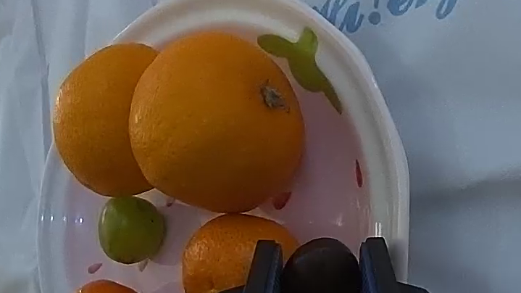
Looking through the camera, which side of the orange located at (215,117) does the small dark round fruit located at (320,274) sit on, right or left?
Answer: right
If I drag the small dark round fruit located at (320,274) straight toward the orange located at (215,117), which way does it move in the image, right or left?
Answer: left
